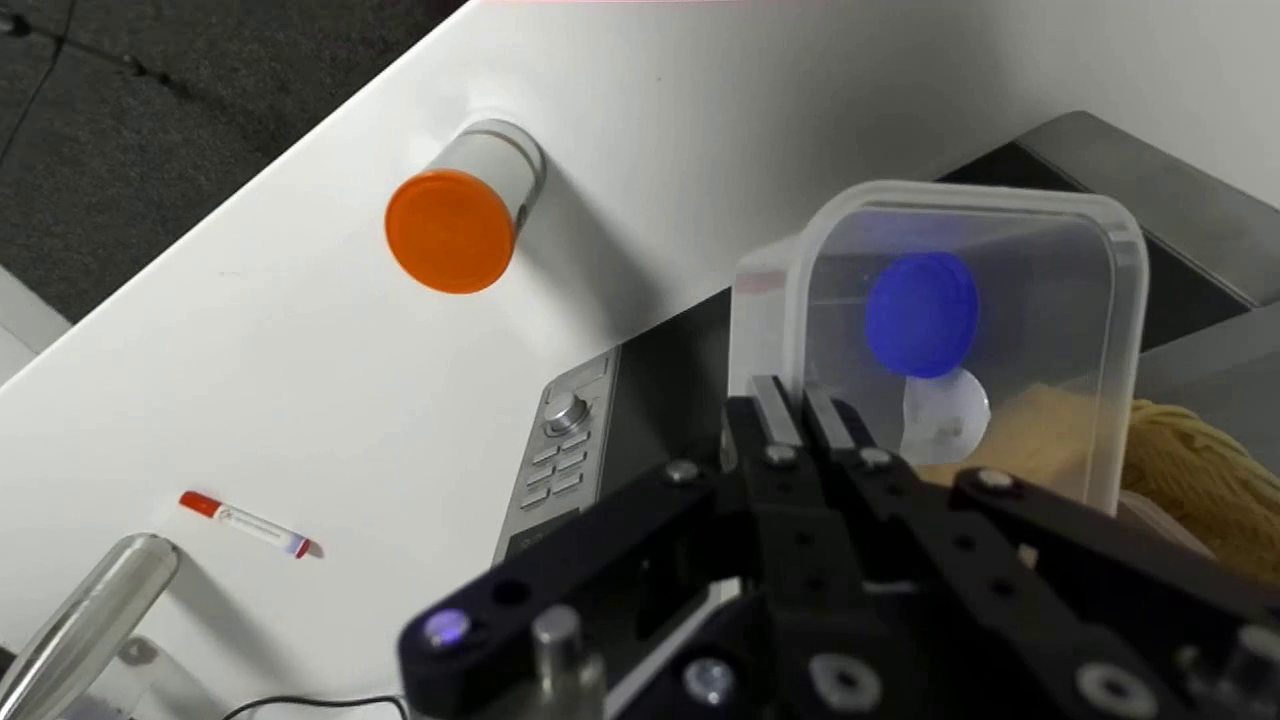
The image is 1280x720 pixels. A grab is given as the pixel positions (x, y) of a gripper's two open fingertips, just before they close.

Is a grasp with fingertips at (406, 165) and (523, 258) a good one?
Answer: Yes

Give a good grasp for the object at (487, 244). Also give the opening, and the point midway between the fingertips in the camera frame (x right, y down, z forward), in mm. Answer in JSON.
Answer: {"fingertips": [[403, 168], [519, 264]], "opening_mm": 90, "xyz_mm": [-104, -88, 429]}

